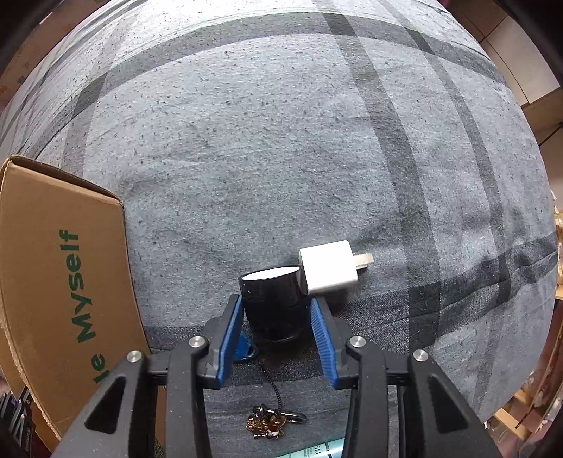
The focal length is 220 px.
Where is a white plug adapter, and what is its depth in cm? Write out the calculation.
Position in the image: (331, 268)
Opposite edges: (332, 242), (341, 289)
Apparent size = sqrt((341 - 332)**2 + (289 - 242)**2) = 48 px
Actual size ~ 2.7 cm
Distance from the camera = focal length * actual size / apparent size = 220 * 2.7 / 48 = 12.4 cm
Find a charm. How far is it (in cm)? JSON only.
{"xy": [266, 423], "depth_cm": 13.4}
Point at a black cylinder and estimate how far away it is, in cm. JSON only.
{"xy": [273, 305], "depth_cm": 11.2}
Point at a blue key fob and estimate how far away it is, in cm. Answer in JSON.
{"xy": [245, 349], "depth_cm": 13.4}
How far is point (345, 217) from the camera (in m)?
0.136
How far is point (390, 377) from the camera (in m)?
0.062
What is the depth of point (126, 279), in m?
0.135
